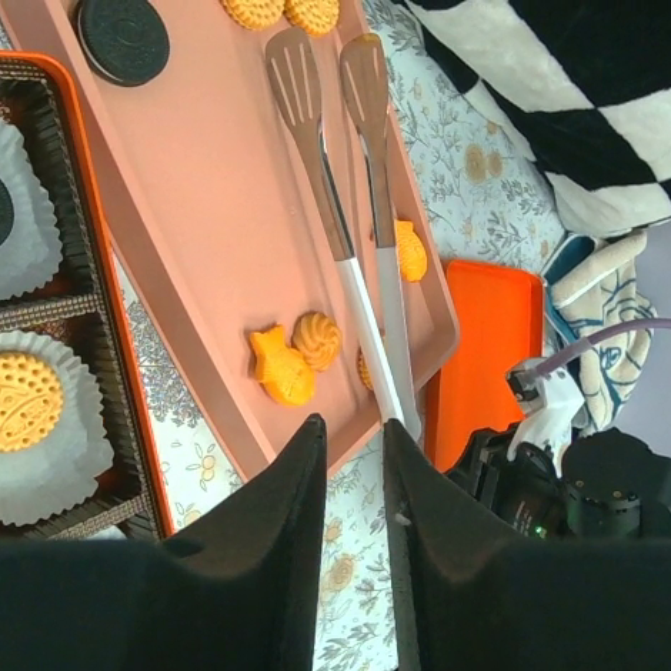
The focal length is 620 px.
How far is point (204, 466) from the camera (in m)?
0.392
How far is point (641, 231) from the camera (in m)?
0.790
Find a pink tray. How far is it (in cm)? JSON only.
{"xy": [217, 234], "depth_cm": 37.2}
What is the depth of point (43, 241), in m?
0.291
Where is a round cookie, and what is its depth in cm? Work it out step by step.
Location: (7, 399)
Edges: (7, 353), (7, 451)
Size in pixels = 451 - 353 = 98 px
Physical size ≈ 4.7 cm
Depth = focal length * physical size / size in pixels = 620 * 4.7 / 98 = 29.7 cm
